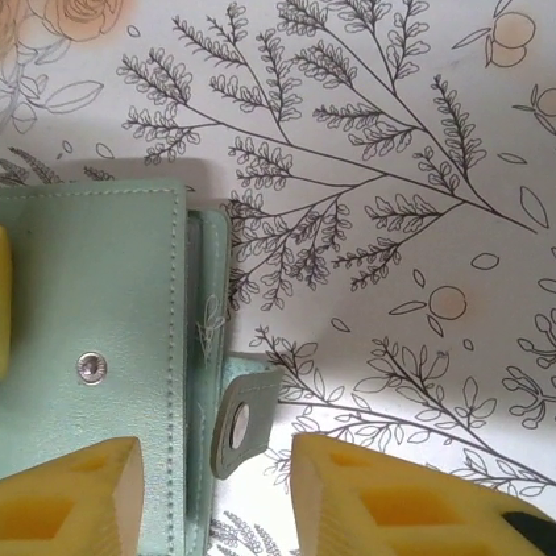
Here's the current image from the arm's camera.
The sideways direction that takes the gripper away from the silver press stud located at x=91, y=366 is right.
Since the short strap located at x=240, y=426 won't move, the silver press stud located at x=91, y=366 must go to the right in the image to meet it.
